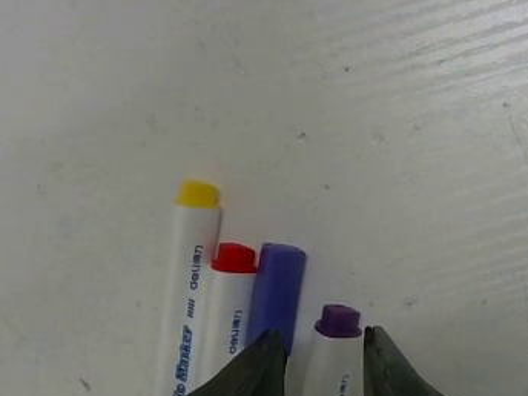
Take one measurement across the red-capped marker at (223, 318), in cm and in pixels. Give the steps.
Actual size ≈ 1.2 cm
Opposite edges: (204, 315), (246, 322)
Size in the image = √((246 − 204)² + (322 − 315)²) = 43 px
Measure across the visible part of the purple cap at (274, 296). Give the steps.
Actual size ≈ 1.2 cm
Opposite edges: (254, 293), (298, 300)
Size in the image = √((298 − 254)² + (300 − 293)²) = 45 px
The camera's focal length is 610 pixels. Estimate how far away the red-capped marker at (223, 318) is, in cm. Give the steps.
Distance = focal length × actual size / size in the image = 610 × 1.2 / 43 = 17.0 cm
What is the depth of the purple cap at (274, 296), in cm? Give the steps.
Distance = focal length × actual size / size in the image = 610 × 1.2 / 45 = 16.3 cm
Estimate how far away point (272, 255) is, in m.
0.163
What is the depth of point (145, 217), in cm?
17.7
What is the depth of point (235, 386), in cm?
10.4
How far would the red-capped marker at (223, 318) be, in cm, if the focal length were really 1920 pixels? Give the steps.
Distance = focal length × actual size / size in the image = 1920 × 1.2 / 43 = 53.6 cm
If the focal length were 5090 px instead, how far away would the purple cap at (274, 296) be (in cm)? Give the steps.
Distance = focal length × actual size / size in the image = 5090 × 1.2 / 45 = 135.7 cm
